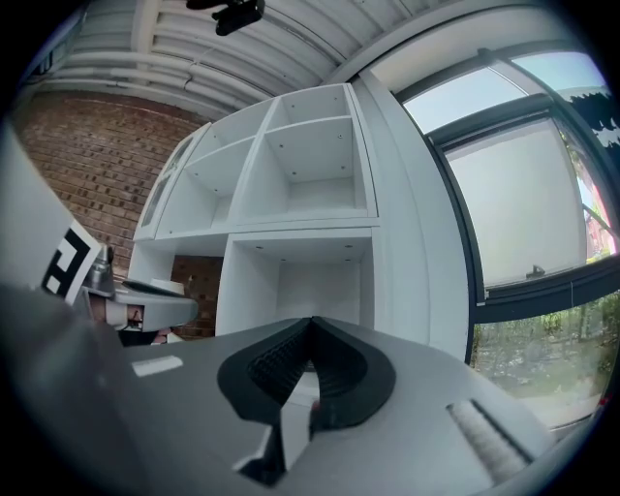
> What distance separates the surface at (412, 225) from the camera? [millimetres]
362 mm.
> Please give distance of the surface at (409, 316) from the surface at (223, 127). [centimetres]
108.2 cm.
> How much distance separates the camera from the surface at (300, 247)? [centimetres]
28.4 cm.
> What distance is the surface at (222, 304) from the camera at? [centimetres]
23.1 cm.
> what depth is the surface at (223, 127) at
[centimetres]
56.2 cm.
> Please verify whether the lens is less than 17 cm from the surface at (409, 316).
No.
